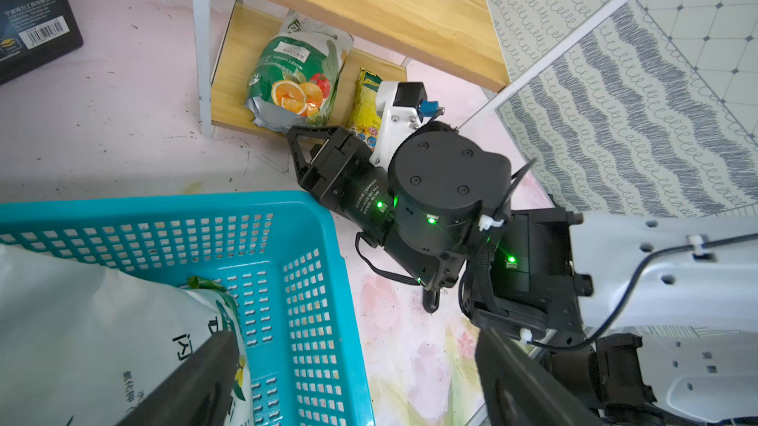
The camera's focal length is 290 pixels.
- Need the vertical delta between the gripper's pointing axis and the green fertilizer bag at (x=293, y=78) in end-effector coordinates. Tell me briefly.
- Roughly 42 millimeters up.
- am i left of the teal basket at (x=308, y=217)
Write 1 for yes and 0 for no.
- 0
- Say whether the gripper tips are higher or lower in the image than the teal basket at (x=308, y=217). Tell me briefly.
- In the image, the gripper tips appear lower than the teal basket at (x=308, y=217).
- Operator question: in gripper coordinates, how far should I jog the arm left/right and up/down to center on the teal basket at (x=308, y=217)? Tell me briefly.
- The gripper should go 46 millimeters left and 60 millimeters down.
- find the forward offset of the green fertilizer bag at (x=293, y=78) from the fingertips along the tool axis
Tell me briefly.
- Looks like 277 millimeters.
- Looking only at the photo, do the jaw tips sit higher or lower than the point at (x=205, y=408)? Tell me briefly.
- In the photo, the jaw tips appear higher than the point at (x=205, y=408).
